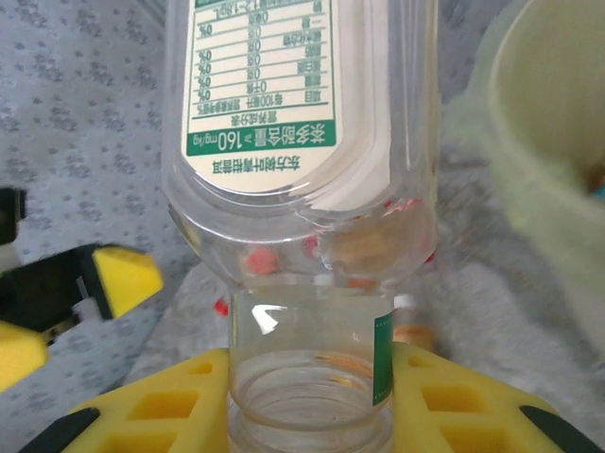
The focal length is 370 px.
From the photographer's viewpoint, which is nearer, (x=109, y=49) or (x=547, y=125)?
(x=547, y=125)

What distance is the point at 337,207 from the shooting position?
0.258 ft

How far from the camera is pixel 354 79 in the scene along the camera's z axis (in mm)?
77

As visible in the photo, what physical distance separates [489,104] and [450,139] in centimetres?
42.8

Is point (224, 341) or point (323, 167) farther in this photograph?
point (224, 341)

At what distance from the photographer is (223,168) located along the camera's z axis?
3.19 inches

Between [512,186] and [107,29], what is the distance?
2.565ft

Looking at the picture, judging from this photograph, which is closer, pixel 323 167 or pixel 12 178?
pixel 323 167

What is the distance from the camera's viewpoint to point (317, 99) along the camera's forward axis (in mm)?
76

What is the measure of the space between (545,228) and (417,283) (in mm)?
339

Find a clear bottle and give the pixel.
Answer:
(302, 123)

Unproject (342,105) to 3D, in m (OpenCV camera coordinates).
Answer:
(0.008, -0.025, 0.076)

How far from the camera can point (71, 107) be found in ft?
2.192

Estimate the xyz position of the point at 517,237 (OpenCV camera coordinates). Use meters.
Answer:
(0.266, 0.013, 0.456)

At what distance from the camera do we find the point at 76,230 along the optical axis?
700 mm

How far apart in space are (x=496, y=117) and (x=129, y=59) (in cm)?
75.0

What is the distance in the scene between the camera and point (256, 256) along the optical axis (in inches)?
3.27

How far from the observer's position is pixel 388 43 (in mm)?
79
